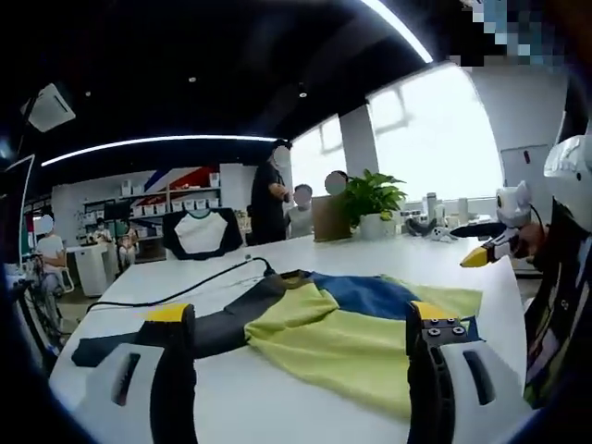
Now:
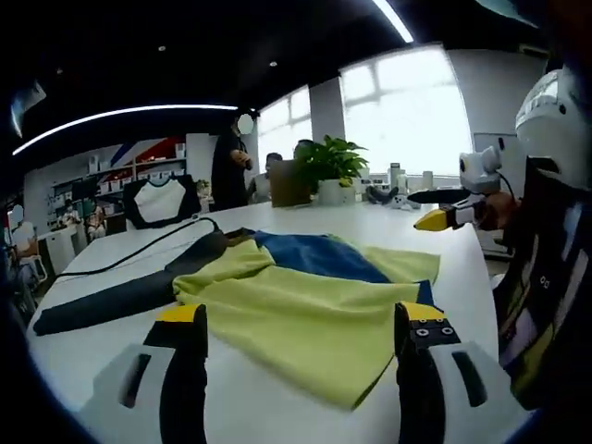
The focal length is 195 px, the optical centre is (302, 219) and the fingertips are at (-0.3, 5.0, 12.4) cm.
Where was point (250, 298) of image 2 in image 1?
[323, 342]
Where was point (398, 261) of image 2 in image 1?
[447, 299]
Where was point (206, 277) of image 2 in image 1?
[278, 324]
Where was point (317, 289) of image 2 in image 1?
[385, 332]
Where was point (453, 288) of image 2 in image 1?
[493, 320]
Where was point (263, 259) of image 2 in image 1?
[328, 304]
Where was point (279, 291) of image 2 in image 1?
[353, 336]
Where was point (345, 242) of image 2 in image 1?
[397, 282]
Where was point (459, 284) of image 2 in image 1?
[497, 316]
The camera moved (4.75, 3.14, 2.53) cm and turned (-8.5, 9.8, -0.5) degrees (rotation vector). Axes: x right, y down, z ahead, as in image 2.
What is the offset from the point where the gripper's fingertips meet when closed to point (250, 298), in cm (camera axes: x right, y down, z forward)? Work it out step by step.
In image 1: (323, 342)
Lens distortion: too large to triangulate
Estimated depth ~ 19.6 cm
Right of the camera ~ -5.8 cm
Down from the camera ~ 8.6 cm
From the fingertips = (right, down, depth) - fingertips = (-5.8, 8.6, 19.6) - (-0.3, 5.0, 12.4) = (-5.5, 3.6, 7.2) cm
Between the fingers? no
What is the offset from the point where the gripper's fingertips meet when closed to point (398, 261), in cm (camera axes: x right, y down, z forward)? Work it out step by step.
In image 1: (447, 299)
Lens distortion: too large to triangulate
Estimated depth ~ 25.2 cm
Right of the camera ~ 13.7 cm
Down from the camera ~ 6.0 cm
From the fingertips = (right, down, depth) - fingertips = (13.7, 6.0, 25.2) - (-0.3, 5.0, 12.4) = (14.0, 1.0, 12.8) cm
Between the fingers? no
